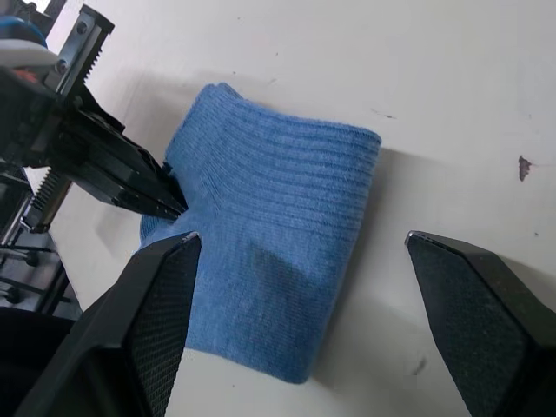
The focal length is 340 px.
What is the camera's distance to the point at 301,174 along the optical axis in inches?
4.43

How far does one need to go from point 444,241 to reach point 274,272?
0.169ft

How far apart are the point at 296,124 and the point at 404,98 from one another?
38 mm

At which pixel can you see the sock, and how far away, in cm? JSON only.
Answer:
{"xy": [278, 209], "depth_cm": 11.6}

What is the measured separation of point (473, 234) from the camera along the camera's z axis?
3.59 inches

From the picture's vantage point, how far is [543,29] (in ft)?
0.32

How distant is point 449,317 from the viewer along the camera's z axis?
8.1 cm

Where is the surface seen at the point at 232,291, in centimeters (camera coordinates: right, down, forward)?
(-1.6, 2.9, 11.7)

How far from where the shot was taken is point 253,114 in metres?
0.13

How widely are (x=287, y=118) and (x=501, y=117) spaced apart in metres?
0.07

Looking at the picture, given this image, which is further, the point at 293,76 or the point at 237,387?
the point at 293,76

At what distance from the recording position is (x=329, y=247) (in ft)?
0.33

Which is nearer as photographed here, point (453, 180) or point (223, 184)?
point (453, 180)

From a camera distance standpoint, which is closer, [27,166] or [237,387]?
[237,387]

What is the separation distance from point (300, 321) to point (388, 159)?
0.196ft

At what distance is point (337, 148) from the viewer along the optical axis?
0.10 metres

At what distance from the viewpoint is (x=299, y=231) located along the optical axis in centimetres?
10.7

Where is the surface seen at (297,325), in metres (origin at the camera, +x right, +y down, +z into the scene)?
(0.006, 0.036, 0.103)
